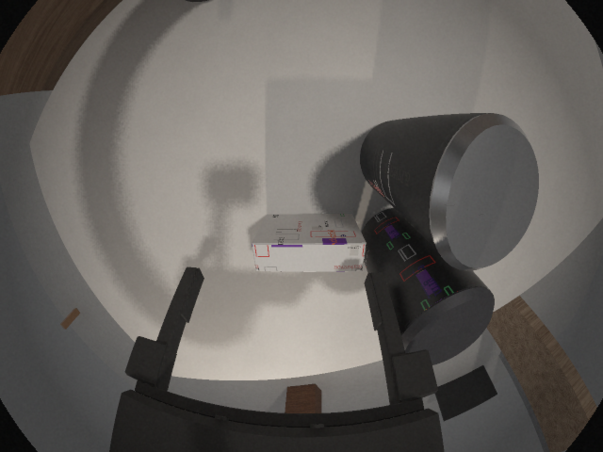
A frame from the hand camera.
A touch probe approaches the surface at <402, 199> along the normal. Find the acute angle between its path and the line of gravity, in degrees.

90 degrees

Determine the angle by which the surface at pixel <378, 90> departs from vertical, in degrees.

90 degrees

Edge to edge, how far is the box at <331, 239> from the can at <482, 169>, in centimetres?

3.0 centimetres

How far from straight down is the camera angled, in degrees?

24 degrees

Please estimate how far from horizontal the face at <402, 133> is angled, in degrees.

90 degrees

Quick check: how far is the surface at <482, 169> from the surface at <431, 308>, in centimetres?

6.3 centimetres

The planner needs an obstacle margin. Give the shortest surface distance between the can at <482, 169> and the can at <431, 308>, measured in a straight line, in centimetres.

1.1 centimetres

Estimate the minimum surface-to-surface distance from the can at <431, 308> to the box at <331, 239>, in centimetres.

0.8 centimetres

